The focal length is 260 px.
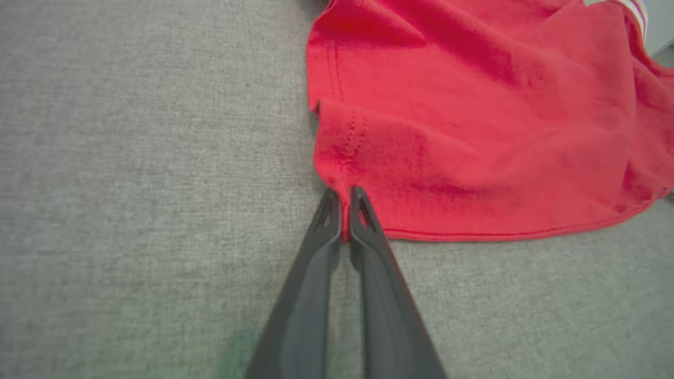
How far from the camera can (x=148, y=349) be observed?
71 mm

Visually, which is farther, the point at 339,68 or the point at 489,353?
the point at 339,68

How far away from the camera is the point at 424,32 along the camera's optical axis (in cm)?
17.5

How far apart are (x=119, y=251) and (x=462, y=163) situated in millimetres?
142

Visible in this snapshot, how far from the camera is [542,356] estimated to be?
0.100 meters

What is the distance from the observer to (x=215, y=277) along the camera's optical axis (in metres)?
0.083

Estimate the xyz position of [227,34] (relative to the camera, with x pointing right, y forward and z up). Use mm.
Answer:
(-58, 135, 78)

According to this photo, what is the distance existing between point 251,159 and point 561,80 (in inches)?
8.97

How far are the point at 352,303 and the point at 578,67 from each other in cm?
27.2

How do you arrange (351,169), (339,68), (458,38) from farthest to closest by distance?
(458,38)
(339,68)
(351,169)

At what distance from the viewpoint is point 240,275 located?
0.280ft

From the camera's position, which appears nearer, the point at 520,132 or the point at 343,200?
the point at 343,200

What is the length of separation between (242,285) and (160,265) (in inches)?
1.05

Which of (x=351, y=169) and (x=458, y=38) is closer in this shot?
(x=351, y=169)

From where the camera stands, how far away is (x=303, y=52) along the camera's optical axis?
0.143 m

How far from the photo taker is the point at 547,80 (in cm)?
18.1

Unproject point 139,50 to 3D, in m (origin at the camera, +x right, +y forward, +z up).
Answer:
(-0.092, 0.116, 0.061)

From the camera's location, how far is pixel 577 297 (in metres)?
0.115

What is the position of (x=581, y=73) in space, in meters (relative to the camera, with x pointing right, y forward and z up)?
(0.205, 0.207, 0.091)

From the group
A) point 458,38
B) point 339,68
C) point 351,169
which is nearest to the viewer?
point 351,169

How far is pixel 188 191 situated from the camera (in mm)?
93

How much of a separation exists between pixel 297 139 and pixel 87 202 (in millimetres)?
77

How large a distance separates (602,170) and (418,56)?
0.452ft
